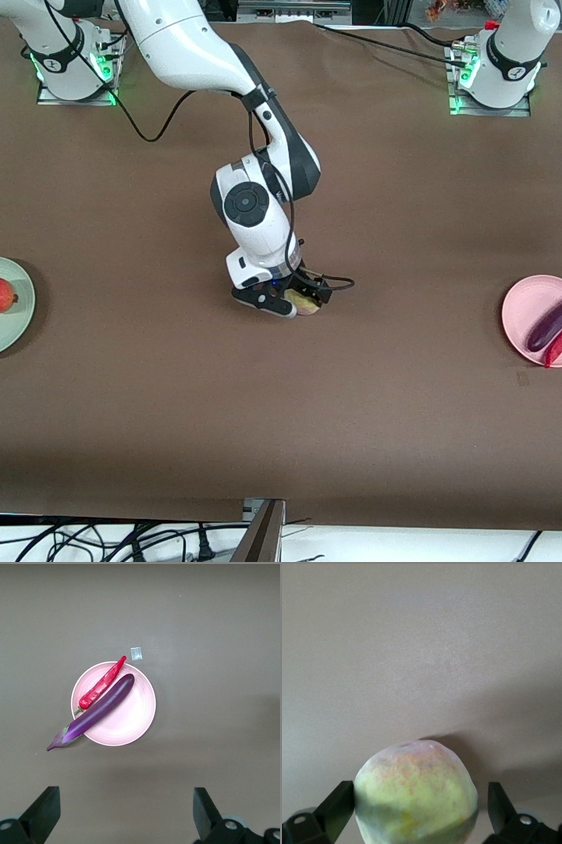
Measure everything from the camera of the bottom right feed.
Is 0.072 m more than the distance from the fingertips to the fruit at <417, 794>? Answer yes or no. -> Yes
